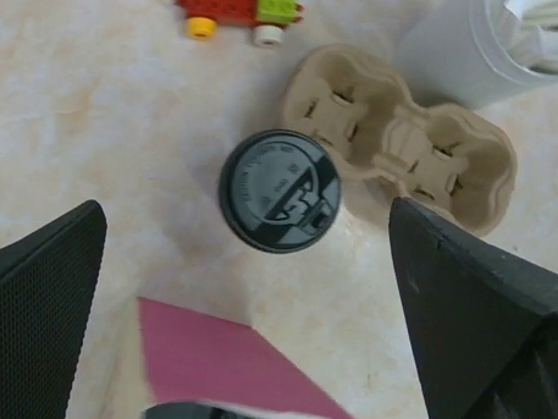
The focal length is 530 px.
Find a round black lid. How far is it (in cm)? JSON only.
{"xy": [279, 176], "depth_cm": 37.8}
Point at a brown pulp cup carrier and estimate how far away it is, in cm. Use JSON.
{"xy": [434, 152], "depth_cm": 49.2}
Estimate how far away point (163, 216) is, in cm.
47.3
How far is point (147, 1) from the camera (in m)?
0.501
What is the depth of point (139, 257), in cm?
46.5
